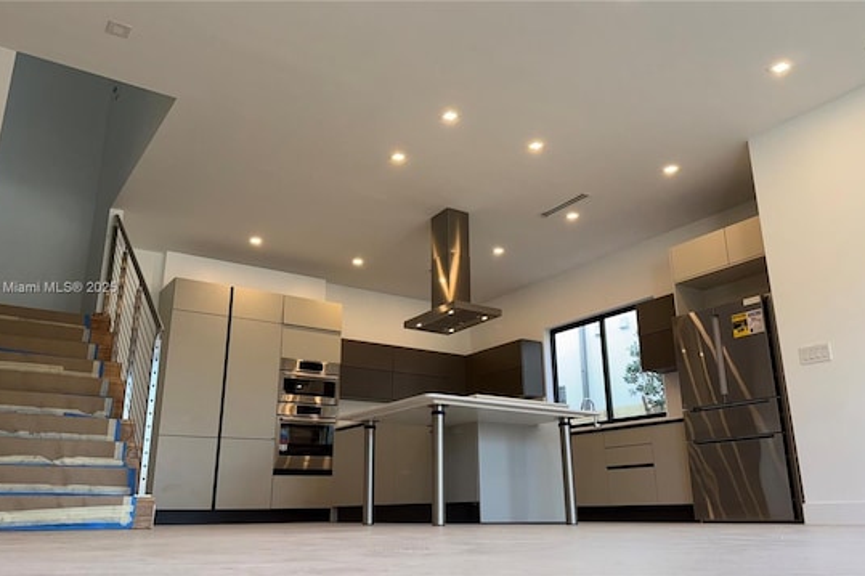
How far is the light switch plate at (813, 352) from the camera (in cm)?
409.4
